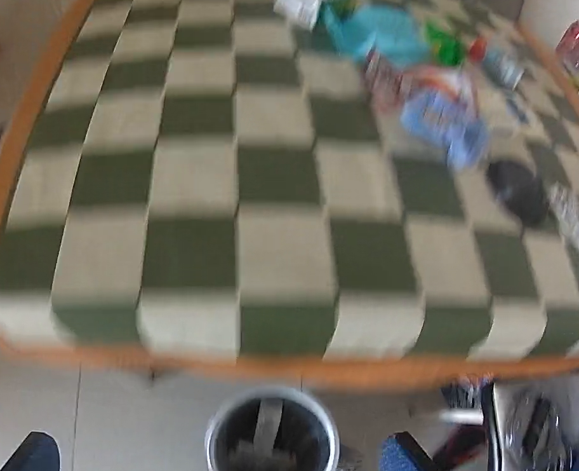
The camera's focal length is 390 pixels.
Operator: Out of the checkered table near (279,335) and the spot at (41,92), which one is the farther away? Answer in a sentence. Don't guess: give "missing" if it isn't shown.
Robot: Comparing the checkered table near (279,335) with the spot at (41,92), the object at greater depth is the spot at (41,92).
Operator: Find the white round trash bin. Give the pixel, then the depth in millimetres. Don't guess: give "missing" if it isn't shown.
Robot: (272,449), 745 millimeters
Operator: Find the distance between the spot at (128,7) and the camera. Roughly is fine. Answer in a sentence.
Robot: From the viewpoint of this photo, the spot at (128,7) is 459 millimeters away.
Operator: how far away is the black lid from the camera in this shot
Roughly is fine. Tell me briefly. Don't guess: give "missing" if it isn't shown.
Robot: The black lid sits 379 millimeters from the camera.
